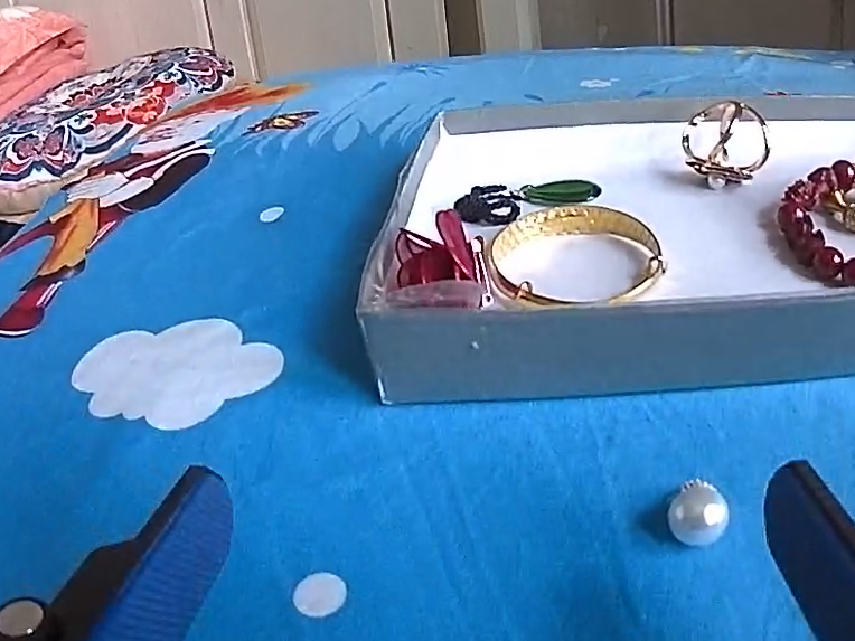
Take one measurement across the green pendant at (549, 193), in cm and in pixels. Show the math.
Actual size: about 3.4 cm
Endpoints: (521, 196), (600, 189)
Size in the image = sqrt((600 - 521)^2 + (196 - 189)^2) = 79 px
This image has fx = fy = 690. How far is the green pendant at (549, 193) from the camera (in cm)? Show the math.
Depth = focal length * actual size / size in the image = 690 * 3.4 / 79 = 29.7 cm
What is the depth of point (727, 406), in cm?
18.5
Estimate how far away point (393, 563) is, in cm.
15.3
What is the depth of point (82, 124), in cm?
63.0
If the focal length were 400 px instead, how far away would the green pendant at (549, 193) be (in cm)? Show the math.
Depth = focal length * actual size / size in the image = 400 * 3.4 / 79 = 17.2 cm
